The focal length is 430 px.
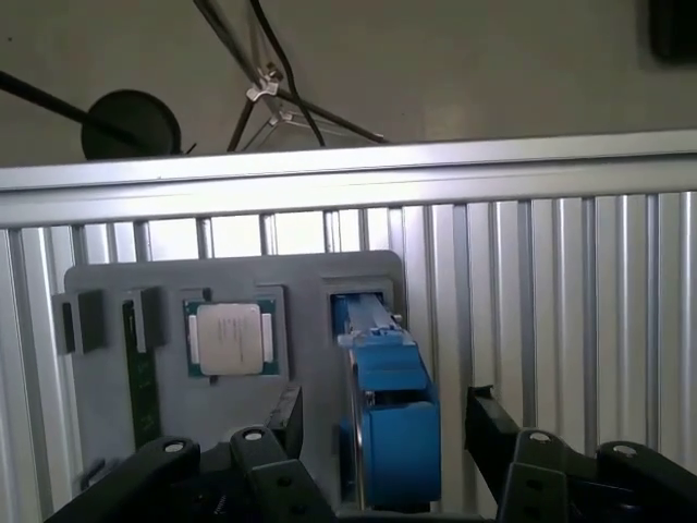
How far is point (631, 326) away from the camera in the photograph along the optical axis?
27.5 centimetres

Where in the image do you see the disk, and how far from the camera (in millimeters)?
(398,430), 115 millimeters

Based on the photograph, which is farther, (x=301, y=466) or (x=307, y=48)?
(x=307, y=48)

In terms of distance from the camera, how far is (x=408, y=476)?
0.376 ft

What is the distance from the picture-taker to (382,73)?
1.092m

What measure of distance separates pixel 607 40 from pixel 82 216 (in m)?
1.295

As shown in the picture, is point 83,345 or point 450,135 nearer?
point 83,345

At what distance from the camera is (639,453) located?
0.337 feet

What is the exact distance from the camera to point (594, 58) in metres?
1.093

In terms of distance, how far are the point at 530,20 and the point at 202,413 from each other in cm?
124.3

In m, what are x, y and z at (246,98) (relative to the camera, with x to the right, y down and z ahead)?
(-0.253, -0.420, 1.069)

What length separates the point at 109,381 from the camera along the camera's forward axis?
0.851 feet

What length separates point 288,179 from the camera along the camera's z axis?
0.868 ft

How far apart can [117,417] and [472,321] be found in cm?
22.7

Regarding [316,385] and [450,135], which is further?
[450,135]

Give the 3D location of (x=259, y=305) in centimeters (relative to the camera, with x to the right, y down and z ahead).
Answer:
(-5.2, 2.3, 25.6)

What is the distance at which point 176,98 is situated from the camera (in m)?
1.072

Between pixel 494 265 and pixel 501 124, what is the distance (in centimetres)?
93.8
